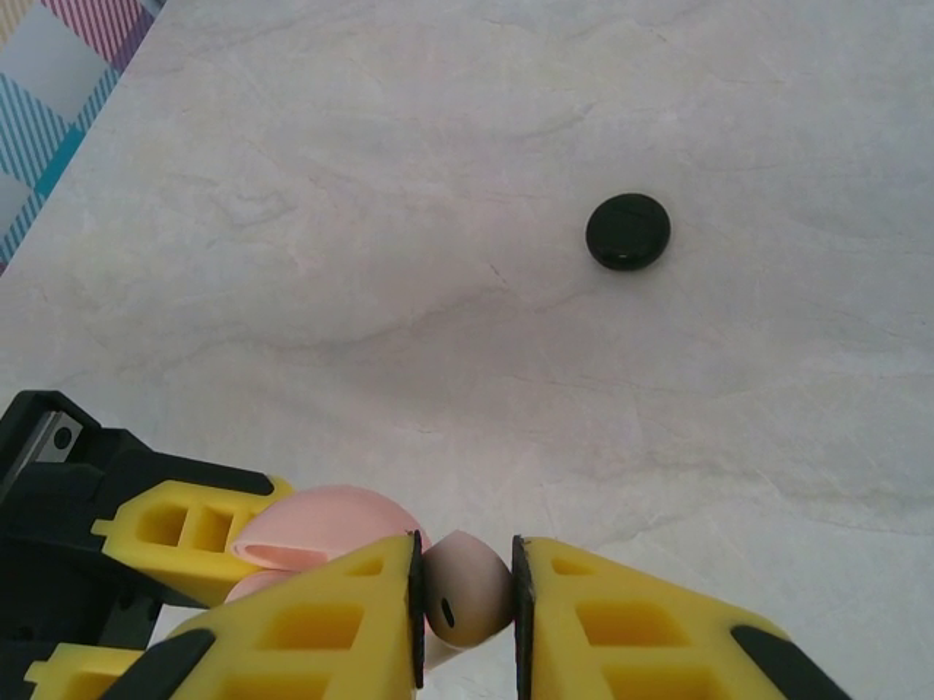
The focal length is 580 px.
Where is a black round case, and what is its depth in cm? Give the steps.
Location: (628, 231)
Endpoints: (585, 231), (670, 231)
Apparent size = 670 - 585 = 85 px
Actual size ~ 4.9 cm
Depth = focal length * actual size / apparent size = 580 * 4.9 / 85 = 33.4 cm
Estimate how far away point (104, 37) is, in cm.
66.3
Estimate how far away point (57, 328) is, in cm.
51.7
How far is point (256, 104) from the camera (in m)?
0.530
